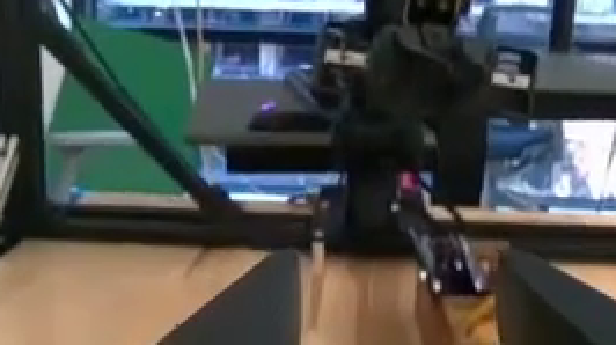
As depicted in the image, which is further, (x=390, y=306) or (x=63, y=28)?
(x=63, y=28)

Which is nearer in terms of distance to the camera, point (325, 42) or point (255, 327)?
point (255, 327)

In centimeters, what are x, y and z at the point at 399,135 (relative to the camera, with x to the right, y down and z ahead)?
(9.0, -3.7, 73.3)

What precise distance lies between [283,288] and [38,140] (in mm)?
730

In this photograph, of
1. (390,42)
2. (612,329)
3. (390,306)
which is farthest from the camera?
(390,306)

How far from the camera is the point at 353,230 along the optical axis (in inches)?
30.57

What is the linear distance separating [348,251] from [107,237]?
9.89 inches

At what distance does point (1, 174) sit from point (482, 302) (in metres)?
0.482

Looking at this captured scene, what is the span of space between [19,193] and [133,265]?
0.152 meters

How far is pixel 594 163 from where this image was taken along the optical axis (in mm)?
3122

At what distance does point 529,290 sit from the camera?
90 mm

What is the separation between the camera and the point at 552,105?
108.3 cm

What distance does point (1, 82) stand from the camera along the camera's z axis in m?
0.751

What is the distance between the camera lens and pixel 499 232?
0.807m

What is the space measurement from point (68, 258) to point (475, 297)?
402 mm

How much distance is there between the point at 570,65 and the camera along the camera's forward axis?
1239mm

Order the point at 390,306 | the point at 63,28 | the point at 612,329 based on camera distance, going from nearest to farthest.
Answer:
the point at 612,329 → the point at 390,306 → the point at 63,28

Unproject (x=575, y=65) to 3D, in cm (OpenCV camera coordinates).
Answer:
(45.0, -17.9, 123.9)

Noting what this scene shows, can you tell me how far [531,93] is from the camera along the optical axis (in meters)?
0.616

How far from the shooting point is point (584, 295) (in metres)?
0.088

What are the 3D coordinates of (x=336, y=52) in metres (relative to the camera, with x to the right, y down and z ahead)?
(0.023, -0.094, 0.586)

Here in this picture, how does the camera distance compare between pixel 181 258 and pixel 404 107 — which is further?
pixel 181 258

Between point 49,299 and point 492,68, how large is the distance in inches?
16.51
